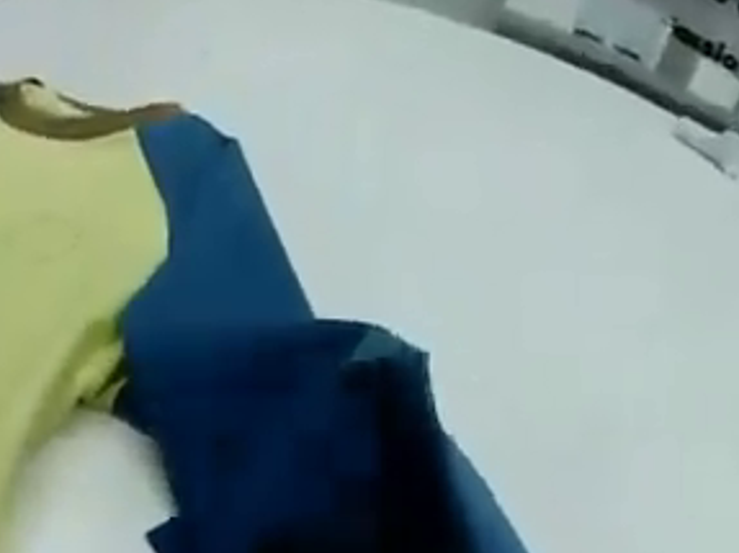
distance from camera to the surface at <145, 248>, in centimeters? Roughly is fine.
21cm.
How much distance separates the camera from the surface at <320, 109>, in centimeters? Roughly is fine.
38cm.
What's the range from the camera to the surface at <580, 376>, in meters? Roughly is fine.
0.22m.
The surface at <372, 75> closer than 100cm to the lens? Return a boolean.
True
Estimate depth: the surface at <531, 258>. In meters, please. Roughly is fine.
0.28m.
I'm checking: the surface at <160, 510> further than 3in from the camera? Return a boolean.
True
